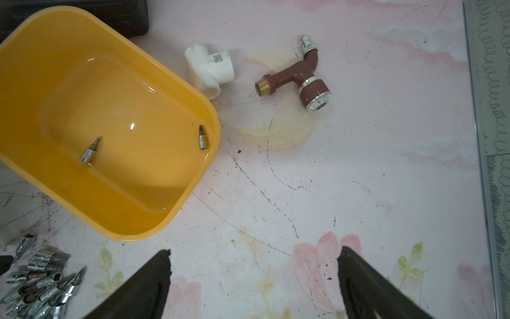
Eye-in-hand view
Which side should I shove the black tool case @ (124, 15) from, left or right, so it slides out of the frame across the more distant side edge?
left
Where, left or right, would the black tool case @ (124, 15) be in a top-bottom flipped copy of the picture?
left
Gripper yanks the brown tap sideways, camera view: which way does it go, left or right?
left
